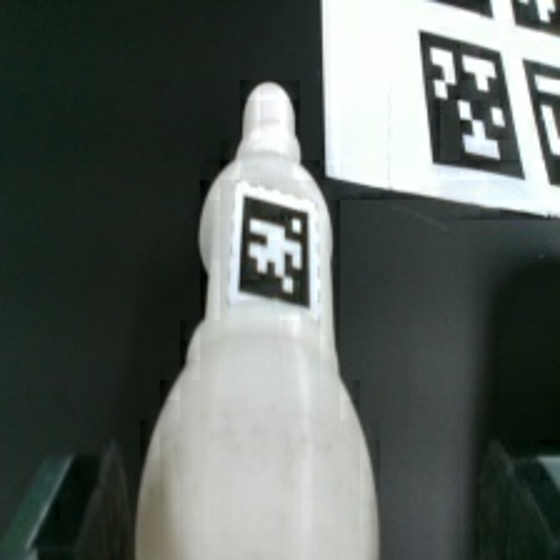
Along the viewing direction, how far away is pixel [366, 83]?
=> about 194 millimeters
What distance separates pixel [183, 163] from the camera?
=> about 167 millimeters
Would pixel [518, 98] be more than 100 millimeters from the camera in this shot? Yes or no?
=> yes
How far is pixel [251, 356] located from pixel [31, 81]?
=> about 133 millimeters
Pixel [251, 356] vs pixel [533, 233]: is the first one nearer the camera? Yes or no?
=> yes
